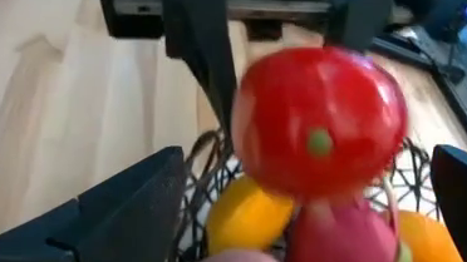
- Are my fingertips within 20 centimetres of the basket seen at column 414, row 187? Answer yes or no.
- No
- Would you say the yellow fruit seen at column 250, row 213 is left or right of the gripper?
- Left!
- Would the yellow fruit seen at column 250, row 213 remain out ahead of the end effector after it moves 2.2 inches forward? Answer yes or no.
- Yes
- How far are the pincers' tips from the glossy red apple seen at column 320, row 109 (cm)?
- Around 2.5 centimetres to the glossy red apple seen at column 320, row 109.
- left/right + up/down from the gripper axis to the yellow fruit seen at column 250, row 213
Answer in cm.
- To center the yellow fruit seen at column 250, row 213 on the tool axis, the gripper moves 3.0 centimetres to the left and 10.4 centimetres down.
